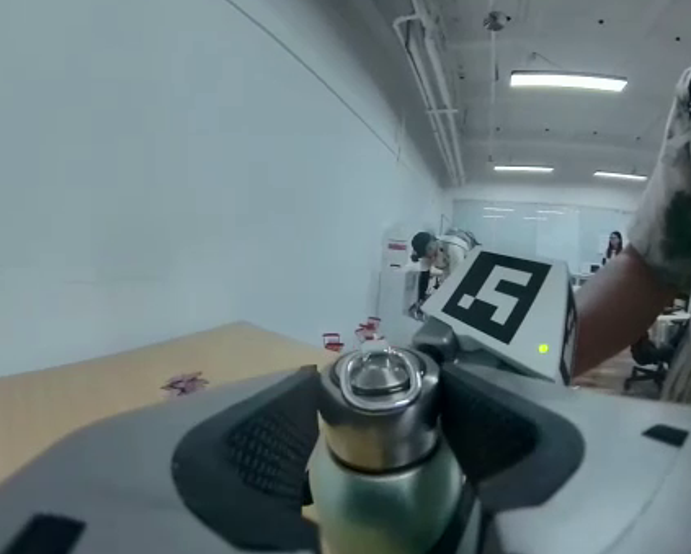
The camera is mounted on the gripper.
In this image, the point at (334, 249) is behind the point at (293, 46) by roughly 0.74 m.
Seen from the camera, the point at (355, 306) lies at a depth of 2.21 m.
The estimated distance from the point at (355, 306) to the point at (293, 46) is 1.99 m.
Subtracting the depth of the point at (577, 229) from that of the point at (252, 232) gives -3.03 m.
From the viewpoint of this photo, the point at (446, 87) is 1.98 m away.
